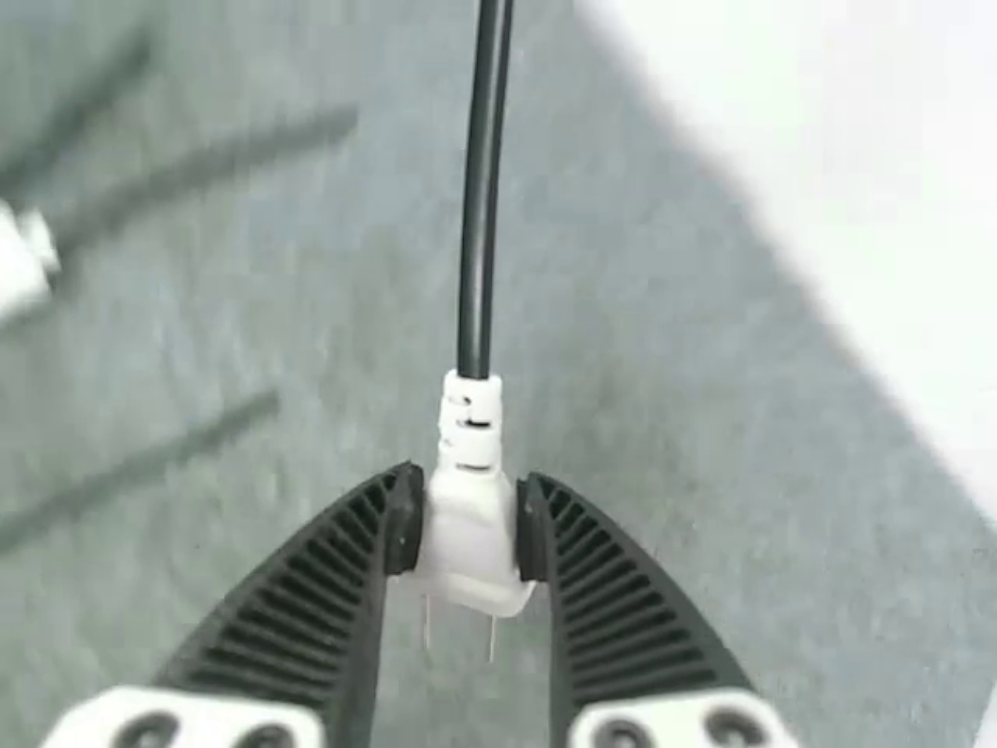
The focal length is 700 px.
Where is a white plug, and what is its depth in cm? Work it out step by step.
Pixel: (28, 257)
Edge pixels: (29, 212), (29, 309)
Apparent size = 309 − 212 = 97 px
Physical size ≈ 3.8 cm
Distance from the camera = focal length × physical size ÷ apparent size = 700 × 3.8 ÷ 97 = 27.4 cm
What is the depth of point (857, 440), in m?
0.46
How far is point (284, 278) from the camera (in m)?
0.31
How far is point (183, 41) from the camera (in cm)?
30.2
